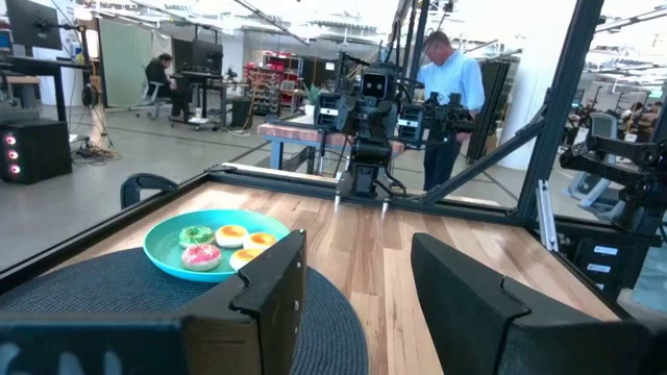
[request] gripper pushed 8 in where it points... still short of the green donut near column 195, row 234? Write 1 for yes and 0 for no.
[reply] 1
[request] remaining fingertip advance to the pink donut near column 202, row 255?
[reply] Something like 29.4 cm.
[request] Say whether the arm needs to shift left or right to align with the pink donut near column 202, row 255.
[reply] That's left.
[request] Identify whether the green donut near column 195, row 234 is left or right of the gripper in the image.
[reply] That's left.
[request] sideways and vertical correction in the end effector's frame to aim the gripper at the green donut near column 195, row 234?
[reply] Move 22.0 cm left and 17.5 cm down.
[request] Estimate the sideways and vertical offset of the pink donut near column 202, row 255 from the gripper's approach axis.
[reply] Go 18.8 cm left and 17.7 cm down.
